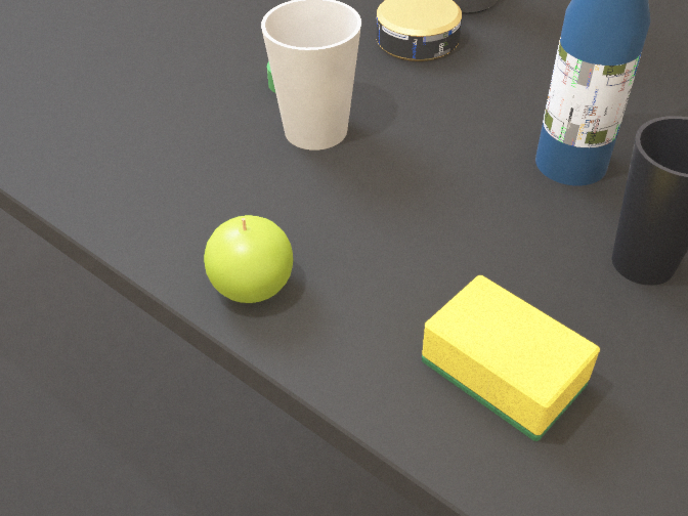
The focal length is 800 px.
### Which is further off, the cup at (313, 72) or the can at (418, 28)?
The can.

### What distance is the spot at (447, 369) from the camera at, in m?
0.527 metres.

### Calculate the distance from the spot at (636, 232) to the cup at (313, 72). [m]
0.272 metres.

### Quick check: how far is the spot at (216, 452) from the can at (418, 28), in m?
1.007 metres.

### For the log: distance between the spot at (604, 40) and the spot at (447, 369), in m?
0.259 metres.

### Calculate the distance from the spot at (293, 31) to the spot at (330, 85). [m]
0.072 metres.

### The spot at (293, 31) vs the spot at (604, 40): how much deeper into the scene is the first, in m?
0.114 metres.

### Does the spot at (636, 232) sit beyond the 0.3 metres mark from the camera? (yes/no)
Yes.

